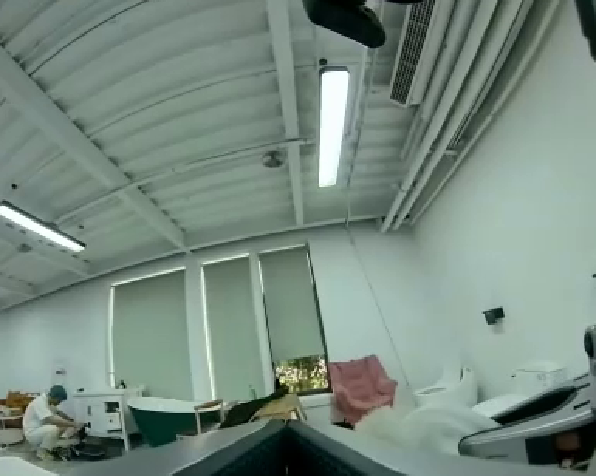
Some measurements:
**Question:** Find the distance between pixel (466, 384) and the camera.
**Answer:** 165.9 cm

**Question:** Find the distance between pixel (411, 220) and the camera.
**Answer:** 326.7 cm

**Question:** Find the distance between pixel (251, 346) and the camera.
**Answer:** 283.3 cm

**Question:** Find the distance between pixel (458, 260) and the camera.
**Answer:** 235.4 cm

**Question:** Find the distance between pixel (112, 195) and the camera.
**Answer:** 195.3 cm

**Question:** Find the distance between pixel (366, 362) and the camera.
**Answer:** 251.5 cm

